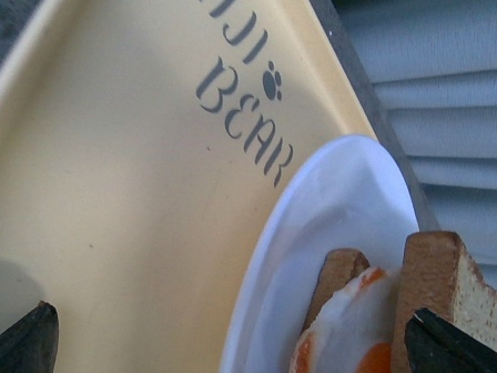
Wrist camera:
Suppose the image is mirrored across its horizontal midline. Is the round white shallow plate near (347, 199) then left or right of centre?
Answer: Right.
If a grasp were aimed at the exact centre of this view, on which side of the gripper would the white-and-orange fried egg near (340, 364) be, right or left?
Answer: Right.
